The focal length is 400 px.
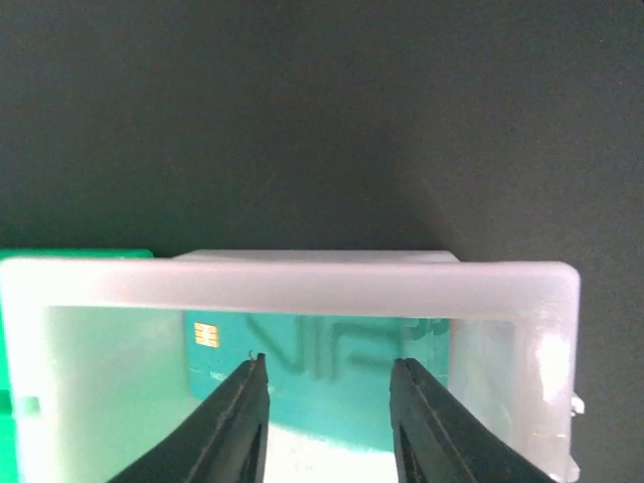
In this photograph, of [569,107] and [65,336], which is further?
[569,107]

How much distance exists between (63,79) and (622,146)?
21.7cm

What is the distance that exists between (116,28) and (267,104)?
0.07 m

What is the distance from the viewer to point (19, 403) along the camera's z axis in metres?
0.09

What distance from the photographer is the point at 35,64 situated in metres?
0.17

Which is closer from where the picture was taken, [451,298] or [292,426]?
[451,298]

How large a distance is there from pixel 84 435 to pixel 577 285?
117 mm

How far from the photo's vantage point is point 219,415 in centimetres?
6.5

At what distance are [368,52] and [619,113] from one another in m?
0.09

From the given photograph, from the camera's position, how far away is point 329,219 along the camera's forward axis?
0.501 ft

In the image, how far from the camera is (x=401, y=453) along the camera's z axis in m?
0.08

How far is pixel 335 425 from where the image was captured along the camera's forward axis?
0.14 m

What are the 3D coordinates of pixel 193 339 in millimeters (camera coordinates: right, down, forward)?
(-47, 37, 149)

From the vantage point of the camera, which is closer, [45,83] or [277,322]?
[277,322]

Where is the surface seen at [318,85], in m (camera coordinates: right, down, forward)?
(0.000, -0.059, 0.147)

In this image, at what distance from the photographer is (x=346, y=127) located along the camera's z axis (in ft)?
0.48

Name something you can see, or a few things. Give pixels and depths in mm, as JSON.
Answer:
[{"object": "white tray", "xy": [292, 287], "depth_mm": 77}]

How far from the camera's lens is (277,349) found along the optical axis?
0.14m
